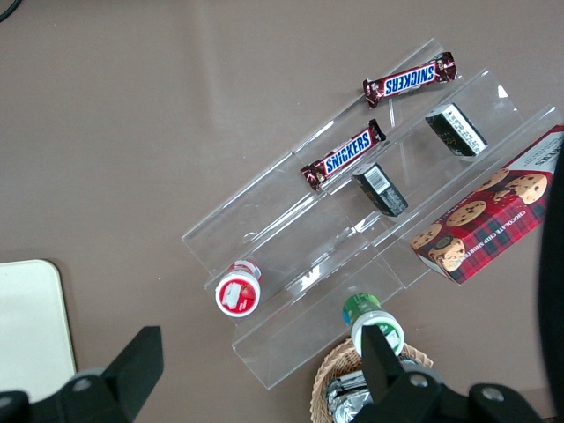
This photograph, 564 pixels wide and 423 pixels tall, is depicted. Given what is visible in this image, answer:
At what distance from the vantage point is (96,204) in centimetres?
58.1

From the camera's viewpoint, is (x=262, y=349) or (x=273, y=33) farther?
(x=273, y=33)

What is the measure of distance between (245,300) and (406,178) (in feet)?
1.112

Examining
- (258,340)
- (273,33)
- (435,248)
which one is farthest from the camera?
(273,33)

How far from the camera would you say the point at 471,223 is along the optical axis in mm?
376

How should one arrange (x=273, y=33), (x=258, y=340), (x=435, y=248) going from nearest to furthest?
1. (x=435, y=248)
2. (x=258, y=340)
3. (x=273, y=33)

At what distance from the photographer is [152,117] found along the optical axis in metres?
0.570

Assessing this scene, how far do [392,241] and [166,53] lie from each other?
0.453 m

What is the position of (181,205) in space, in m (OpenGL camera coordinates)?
(-0.178, 0.005, -0.585)

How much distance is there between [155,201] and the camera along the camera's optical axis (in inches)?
22.95

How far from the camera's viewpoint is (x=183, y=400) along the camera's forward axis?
24.45 inches

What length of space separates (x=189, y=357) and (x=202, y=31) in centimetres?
54.5

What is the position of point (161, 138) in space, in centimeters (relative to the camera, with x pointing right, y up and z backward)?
(-20.6, 11.5, -57.5)

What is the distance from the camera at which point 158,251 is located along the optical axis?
59.1cm

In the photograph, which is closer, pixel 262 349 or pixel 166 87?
pixel 262 349

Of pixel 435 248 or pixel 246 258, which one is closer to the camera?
pixel 435 248

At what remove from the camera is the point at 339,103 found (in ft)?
1.888

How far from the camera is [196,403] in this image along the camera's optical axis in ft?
2.039

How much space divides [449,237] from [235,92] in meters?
0.392

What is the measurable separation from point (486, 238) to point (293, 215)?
0.296 meters

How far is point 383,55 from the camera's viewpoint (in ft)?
1.869

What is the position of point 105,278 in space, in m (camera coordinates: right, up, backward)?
(-0.308, -0.117, -0.595)

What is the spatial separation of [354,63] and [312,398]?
553 mm
